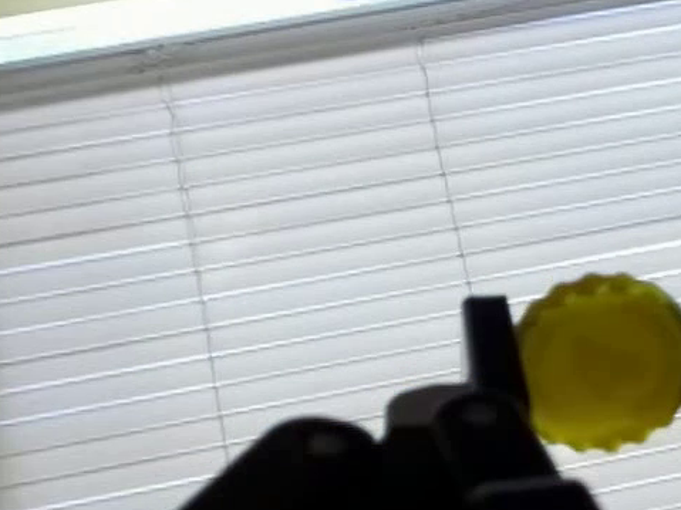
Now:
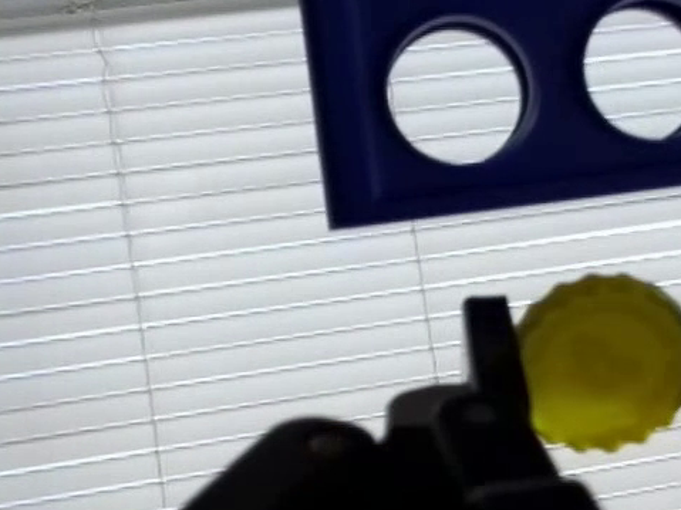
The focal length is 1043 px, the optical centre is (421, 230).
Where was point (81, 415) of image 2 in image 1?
[157, 443]
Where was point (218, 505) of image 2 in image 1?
on the gripper
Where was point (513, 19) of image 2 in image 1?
out of view
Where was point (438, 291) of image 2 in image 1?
hidden
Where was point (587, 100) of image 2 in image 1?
out of view
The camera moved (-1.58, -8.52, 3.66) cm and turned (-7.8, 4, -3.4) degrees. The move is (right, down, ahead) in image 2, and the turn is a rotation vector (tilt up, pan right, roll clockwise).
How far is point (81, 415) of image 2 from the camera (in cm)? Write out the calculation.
Same point in image 1: (157, 443)
Lens distortion: small
Corrected for the turn = (157, 443) rotated by (7.8, -4, 3.4) degrees = (75, 283)
Shift in y = 283 - 415 = -132 px
Pixels from centre = 283 - 230 = 53 px
Depth = (focal length * move down - pixels from centre * move ahead) / shift = (1043 * (-8.52) - 53 * 3.66) / (-132) = (-8886.36 - 193.98) / (-132) = -9080.34 / (-132) = 68.8 cm
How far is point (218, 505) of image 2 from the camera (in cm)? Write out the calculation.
Same point in image 1: it moves with the camera, so can't triangulate
Depth ≈ 10.7 cm
